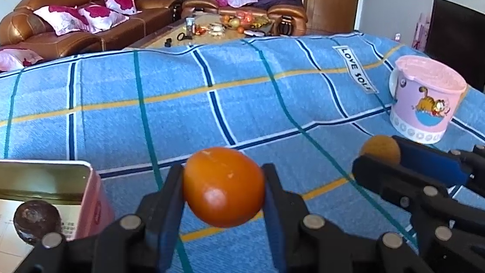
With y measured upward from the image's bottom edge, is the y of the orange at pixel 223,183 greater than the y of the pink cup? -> no
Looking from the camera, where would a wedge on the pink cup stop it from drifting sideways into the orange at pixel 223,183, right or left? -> left
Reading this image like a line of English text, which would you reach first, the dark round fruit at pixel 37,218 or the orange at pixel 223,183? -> the dark round fruit
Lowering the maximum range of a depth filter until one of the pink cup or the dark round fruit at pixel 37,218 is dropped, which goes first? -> the pink cup
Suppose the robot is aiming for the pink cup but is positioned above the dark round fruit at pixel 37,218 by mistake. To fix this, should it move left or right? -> right
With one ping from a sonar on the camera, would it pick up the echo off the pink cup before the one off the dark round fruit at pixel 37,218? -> no
